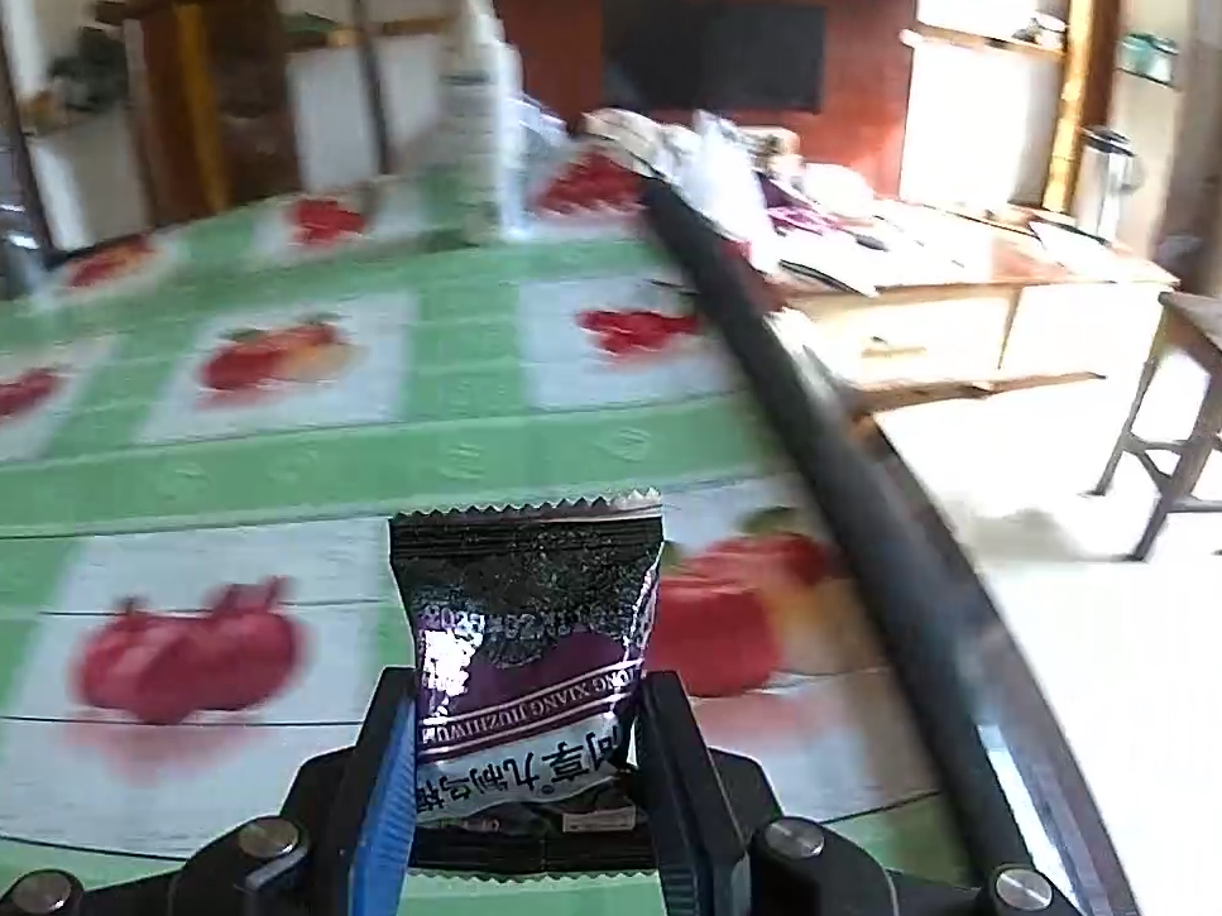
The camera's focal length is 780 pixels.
So how far away from us is the dark purple-and-black snack packet at (528, 605) in this picture? I need it in centimeters. Just the number.
12
To pick up the dark purple-and-black snack packet at (528, 605), how wide is it across? I need it in centimeters. Just the number.
3
Length of the dark purple-and-black snack packet at (528, 605) (longest side)? I need it in centimeters. Just the number.
5
